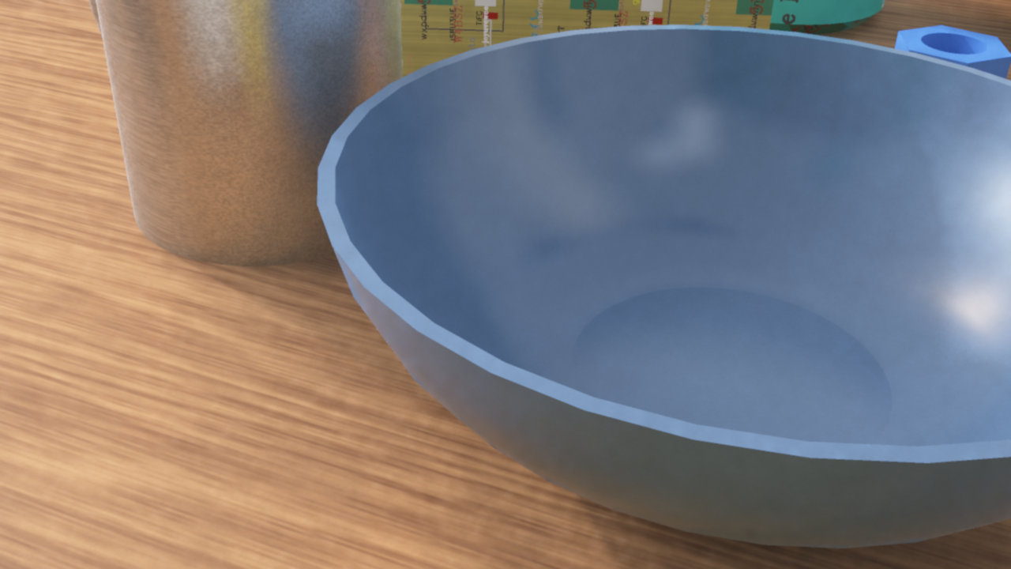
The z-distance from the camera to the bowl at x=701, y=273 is 10 inches.
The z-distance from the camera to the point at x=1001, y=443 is 5 inches.
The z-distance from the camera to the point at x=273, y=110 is 9 inches.
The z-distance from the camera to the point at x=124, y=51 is 9 inches.
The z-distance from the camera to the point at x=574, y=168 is 10 inches.
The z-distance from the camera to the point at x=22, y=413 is 8 inches.
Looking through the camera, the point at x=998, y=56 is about 14 inches away.
